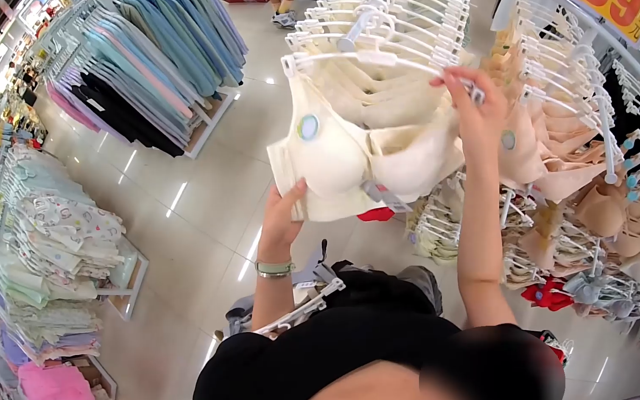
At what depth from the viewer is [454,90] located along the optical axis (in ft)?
0.805

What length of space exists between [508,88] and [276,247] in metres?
0.474

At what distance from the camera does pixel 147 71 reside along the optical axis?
904 millimetres

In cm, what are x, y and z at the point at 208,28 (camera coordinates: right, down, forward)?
(-58.6, -88.7, 104.9)

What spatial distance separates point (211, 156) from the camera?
1.727 meters

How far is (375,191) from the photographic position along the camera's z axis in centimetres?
39.1

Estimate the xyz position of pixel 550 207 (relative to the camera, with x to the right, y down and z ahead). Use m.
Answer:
(0.739, 0.026, 0.595)

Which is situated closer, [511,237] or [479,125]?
[479,125]

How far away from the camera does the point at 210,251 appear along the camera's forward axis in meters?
1.571

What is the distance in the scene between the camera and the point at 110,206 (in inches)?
68.23

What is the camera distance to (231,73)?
135.1 cm

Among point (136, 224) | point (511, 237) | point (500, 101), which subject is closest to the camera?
point (500, 101)

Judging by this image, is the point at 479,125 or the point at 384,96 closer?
the point at 479,125

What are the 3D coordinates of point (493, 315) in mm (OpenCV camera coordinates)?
(240, 161, 278)

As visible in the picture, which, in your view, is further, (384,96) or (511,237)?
(511,237)

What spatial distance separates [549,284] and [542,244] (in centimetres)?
50.6

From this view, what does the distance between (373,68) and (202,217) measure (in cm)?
156.2

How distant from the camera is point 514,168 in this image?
1.308ft

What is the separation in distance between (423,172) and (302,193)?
0.584 feet

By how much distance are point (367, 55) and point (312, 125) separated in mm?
121

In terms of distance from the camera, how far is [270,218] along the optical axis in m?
0.381

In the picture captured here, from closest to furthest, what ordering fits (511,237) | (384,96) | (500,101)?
1. (500,101)
2. (384,96)
3. (511,237)

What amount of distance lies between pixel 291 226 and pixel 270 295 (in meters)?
0.130
